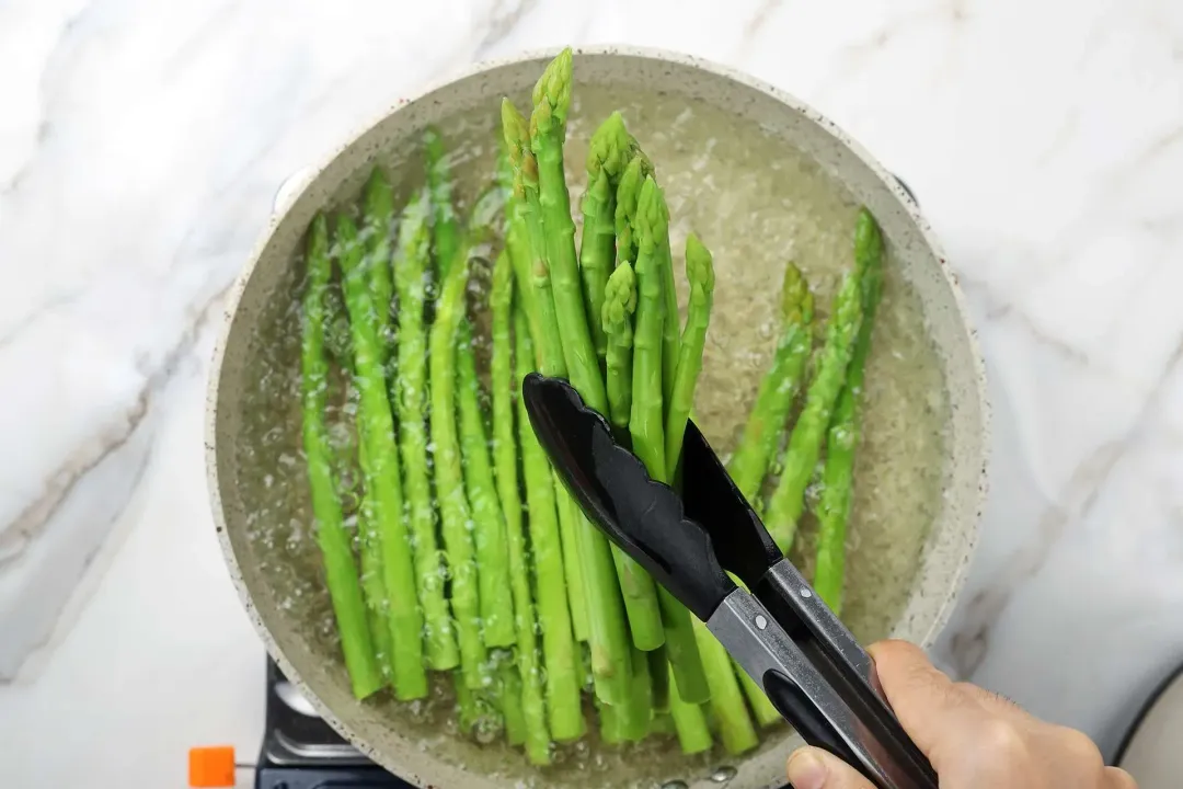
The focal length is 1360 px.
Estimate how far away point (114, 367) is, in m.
0.554
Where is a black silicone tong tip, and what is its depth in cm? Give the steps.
Pixel: (623, 495)
Opposite edges: (524, 380), (719, 605)
Size in the image = √((719 − 524)² + (605 − 380)²) = 298 px
Actual size ≈ 8.9 cm
Depth = focal length × actual size / size in the image = 1360 × 8.9 / 298 = 40.6 cm
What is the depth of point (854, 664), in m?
0.397
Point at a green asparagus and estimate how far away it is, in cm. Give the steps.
Pixel: (567, 333)
Opposite edges: (544, 73), (610, 702)
Size in the image = √((610 − 544)² + (702 − 73)²) = 632 px
Actual size ≈ 19.7 cm
Depth = focal length × actual size / size in the image = 1360 × 19.7 / 632 = 42.4 cm
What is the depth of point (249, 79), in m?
0.563
